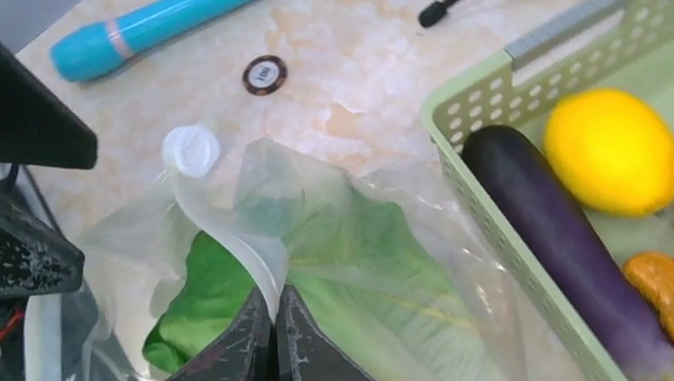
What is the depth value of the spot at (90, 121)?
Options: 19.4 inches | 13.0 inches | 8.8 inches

19.4 inches

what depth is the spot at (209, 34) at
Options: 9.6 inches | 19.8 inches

19.8 inches

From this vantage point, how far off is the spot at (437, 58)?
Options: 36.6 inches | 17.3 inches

17.3 inches

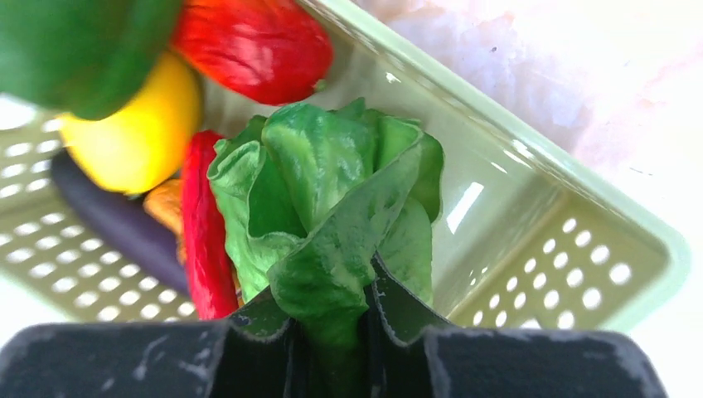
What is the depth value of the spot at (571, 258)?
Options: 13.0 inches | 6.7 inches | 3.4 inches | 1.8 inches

6.7 inches

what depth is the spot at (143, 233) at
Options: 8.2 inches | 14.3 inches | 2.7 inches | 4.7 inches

8.2 inches

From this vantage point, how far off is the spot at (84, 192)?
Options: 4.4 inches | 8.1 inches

8.1 inches

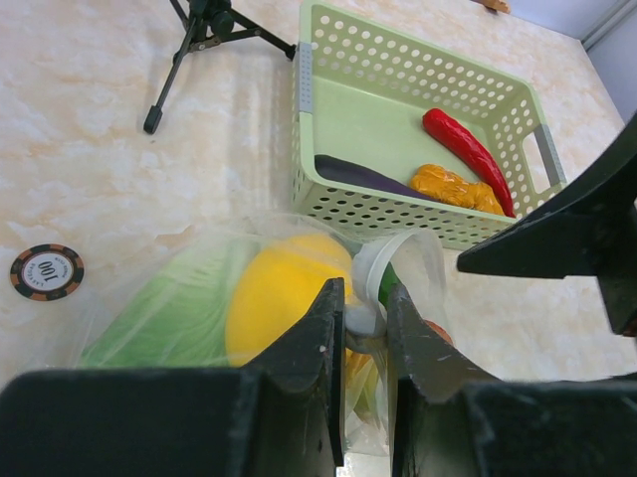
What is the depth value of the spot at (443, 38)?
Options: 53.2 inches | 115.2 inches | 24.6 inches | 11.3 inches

24.6 inches

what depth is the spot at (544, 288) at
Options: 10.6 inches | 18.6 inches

18.6 inches

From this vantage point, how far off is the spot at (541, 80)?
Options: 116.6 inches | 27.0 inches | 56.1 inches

27.0 inches

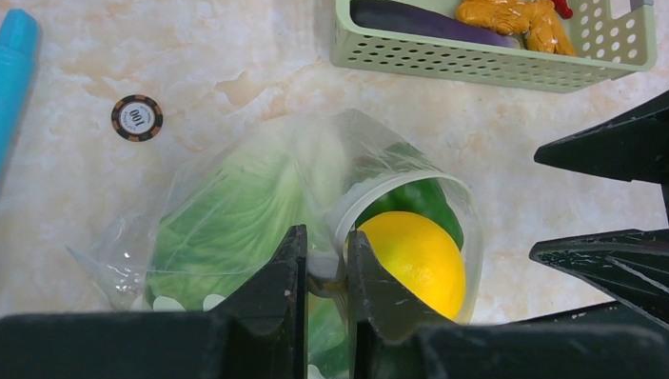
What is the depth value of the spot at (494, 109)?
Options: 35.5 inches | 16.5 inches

16.5 inches

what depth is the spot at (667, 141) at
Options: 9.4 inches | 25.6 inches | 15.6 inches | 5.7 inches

9.4 inches

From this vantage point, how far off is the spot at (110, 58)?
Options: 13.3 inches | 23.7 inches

13.3 inches

